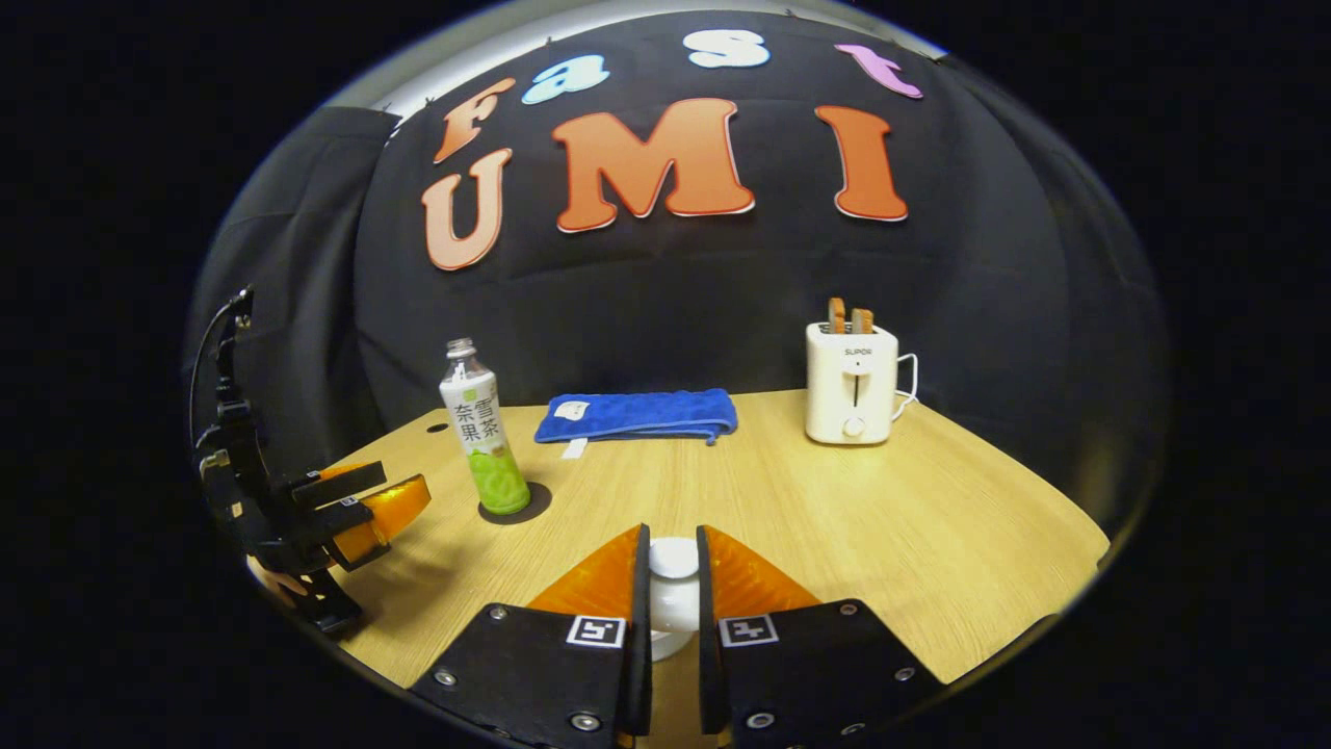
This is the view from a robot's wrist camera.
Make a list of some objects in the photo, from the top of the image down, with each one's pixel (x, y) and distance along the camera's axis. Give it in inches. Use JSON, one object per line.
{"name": "orange letter", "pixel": [692, 136], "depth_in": 19.0}
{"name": "orange letter", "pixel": [447, 252], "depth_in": 23.4}
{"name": "bread slice", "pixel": [836, 315], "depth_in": 18.2}
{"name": "green tea bottle", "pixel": [468, 389], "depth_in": 10.5}
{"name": "white toaster", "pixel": [851, 392], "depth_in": 15.2}
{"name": "blue towel", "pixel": [709, 414], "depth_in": 20.9}

